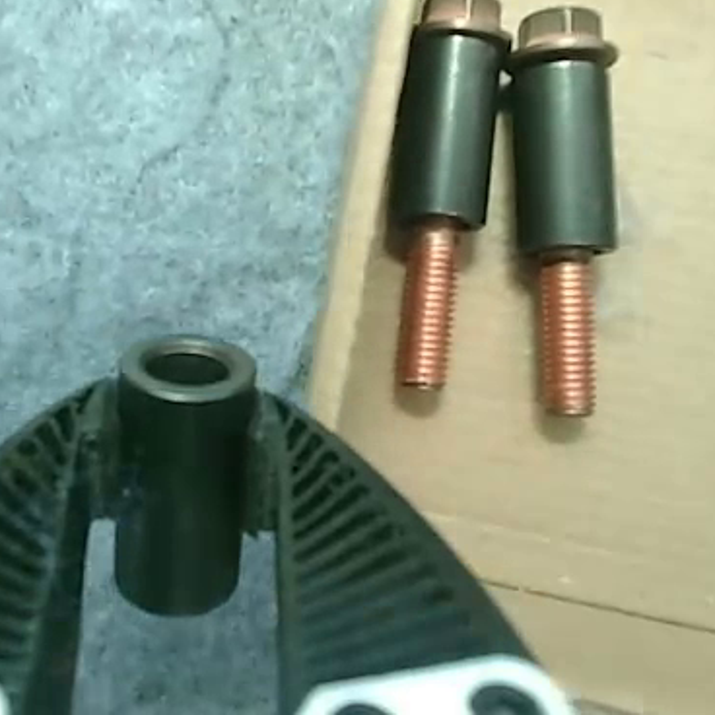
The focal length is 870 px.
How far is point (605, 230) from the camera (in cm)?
15.9
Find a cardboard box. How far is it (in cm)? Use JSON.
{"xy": [370, 152], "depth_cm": 12.6}
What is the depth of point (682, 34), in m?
0.178
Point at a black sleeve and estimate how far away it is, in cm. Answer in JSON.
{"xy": [181, 471], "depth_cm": 11.4}
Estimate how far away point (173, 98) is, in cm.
18.4
